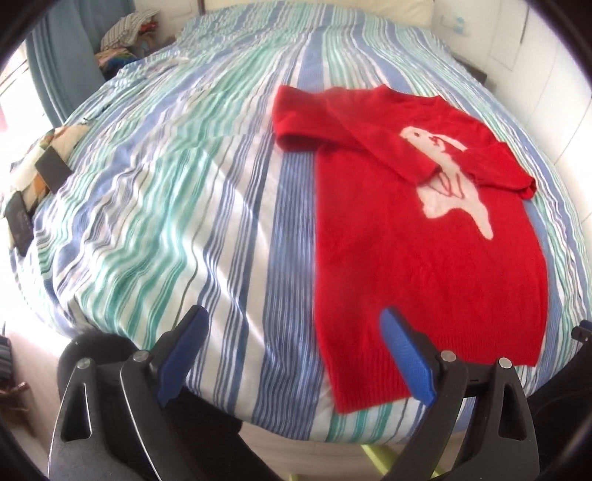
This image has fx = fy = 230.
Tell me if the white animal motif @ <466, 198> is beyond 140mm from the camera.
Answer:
Yes.
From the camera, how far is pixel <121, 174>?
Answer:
258mm.
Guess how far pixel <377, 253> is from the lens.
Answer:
191mm.
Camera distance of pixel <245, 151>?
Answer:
261mm.
